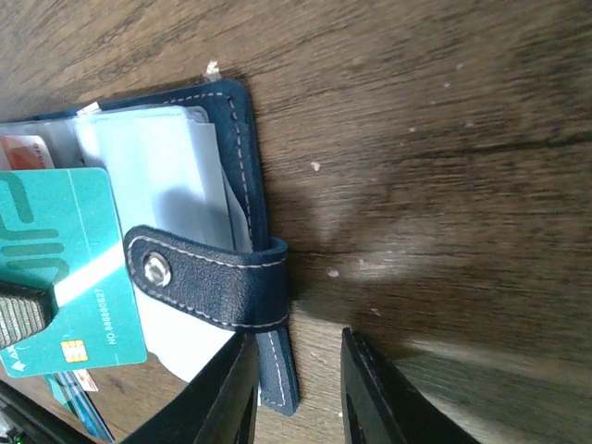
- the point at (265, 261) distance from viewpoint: 3.3 in
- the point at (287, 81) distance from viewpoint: 3.1 in
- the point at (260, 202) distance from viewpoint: 3.6 in
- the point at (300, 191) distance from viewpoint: 3.4 in
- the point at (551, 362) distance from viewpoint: 2.7 in
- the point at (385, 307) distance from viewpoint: 3.4 in
